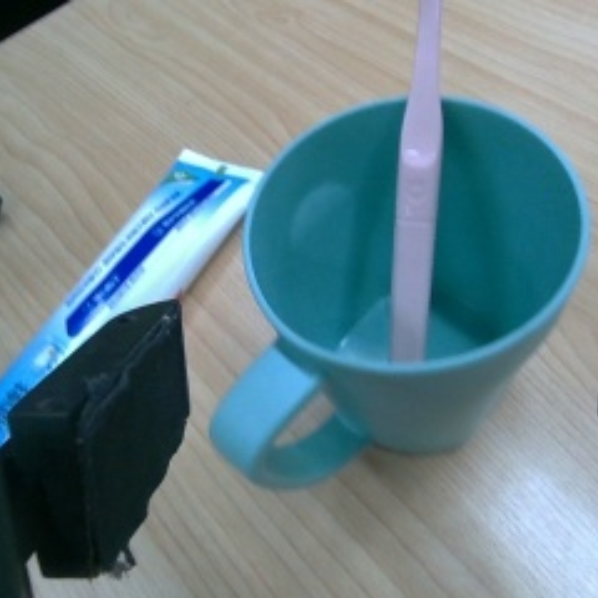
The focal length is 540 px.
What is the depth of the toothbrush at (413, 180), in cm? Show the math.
Real span ≈ 1.2 cm
Opposite edges: (396, 180), (439, 182)
Apparent span = √((439 − 396)² + (182 − 180)²) = 43 px
Distance from the camera = focal length × real span ÷ apparent span = 540 × 1.2 ÷ 43 = 15.1 cm
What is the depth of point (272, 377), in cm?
13.0
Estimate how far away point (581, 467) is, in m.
0.195
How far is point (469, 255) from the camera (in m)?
0.202
